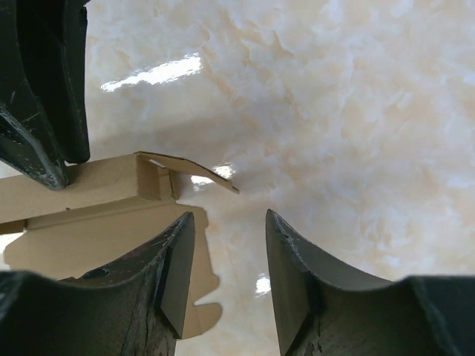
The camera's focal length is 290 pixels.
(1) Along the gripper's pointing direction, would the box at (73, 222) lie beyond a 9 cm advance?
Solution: no
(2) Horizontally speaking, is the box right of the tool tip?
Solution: no
